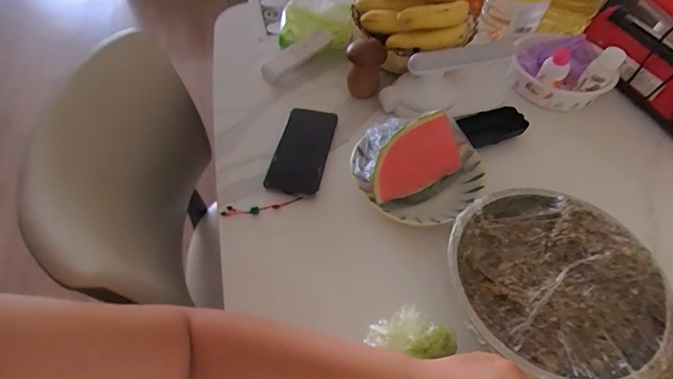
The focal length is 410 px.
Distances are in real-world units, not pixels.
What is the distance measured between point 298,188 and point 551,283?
0.313 m

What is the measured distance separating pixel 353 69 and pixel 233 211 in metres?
0.284

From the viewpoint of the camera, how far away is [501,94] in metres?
0.655

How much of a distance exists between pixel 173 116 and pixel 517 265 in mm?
861

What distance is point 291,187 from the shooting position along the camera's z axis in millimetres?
546

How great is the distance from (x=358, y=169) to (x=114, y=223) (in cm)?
84.4

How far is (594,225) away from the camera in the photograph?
0.425 meters

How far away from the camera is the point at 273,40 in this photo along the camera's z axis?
72.9 cm

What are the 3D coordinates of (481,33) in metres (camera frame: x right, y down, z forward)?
(0.262, -0.282, 0.737)

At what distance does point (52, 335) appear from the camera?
258mm

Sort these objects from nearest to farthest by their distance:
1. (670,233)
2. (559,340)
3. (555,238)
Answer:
(559,340), (555,238), (670,233)

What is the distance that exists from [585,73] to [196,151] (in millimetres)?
870

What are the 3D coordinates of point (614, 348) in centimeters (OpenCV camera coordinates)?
(26.1, 15.0, 38.6)

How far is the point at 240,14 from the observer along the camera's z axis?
787mm

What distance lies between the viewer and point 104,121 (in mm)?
1010

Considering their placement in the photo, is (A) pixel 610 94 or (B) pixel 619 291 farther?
(A) pixel 610 94

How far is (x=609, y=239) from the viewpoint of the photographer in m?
0.417

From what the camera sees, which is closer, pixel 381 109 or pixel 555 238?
pixel 555 238

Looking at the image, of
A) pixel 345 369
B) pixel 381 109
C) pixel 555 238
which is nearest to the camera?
pixel 345 369

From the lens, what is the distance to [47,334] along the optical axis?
0.256m

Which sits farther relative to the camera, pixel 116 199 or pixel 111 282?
pixel 116 199

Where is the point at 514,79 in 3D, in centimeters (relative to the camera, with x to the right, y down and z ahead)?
(28.2, -17.4, 64.7)

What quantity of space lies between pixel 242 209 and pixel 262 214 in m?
0.027
